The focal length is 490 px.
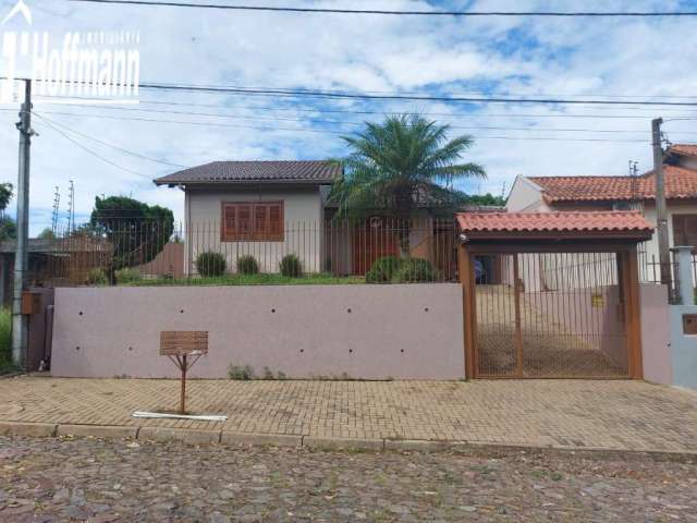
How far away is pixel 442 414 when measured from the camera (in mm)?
6871

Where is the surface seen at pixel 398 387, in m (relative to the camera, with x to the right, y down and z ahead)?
(0.85, 2.16, 8.38)

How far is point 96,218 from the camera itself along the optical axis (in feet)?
35.2

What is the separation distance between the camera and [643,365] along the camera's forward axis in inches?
345

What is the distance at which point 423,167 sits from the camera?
46.2 ft

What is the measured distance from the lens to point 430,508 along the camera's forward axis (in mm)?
4133

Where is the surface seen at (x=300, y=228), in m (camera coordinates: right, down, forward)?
(-1.50, -1.03, 15.10)

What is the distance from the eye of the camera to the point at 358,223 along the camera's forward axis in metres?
14.8

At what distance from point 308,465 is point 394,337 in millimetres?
3983

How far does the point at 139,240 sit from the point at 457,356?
6492mm

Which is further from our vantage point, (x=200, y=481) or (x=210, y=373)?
(x=210, y=373)

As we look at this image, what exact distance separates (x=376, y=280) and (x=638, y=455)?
17.2ft

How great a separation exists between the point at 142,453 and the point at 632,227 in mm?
8410

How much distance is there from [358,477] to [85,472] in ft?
8.79

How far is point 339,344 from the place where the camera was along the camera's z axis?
8930 mm

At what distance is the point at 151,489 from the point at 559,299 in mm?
8375

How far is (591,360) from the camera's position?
30.7ft

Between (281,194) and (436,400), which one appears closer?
(436,400)

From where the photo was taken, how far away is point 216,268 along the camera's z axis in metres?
11.2

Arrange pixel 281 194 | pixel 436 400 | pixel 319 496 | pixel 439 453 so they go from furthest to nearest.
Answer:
pixel 281 194 → pixel 436 400 → pixel 439 453 → pixel 319 496

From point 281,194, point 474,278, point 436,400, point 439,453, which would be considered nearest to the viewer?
point 439,453

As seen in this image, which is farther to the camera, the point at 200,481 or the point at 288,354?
the point at 288,354

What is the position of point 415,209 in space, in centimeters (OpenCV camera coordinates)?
(195, -150, 1421)
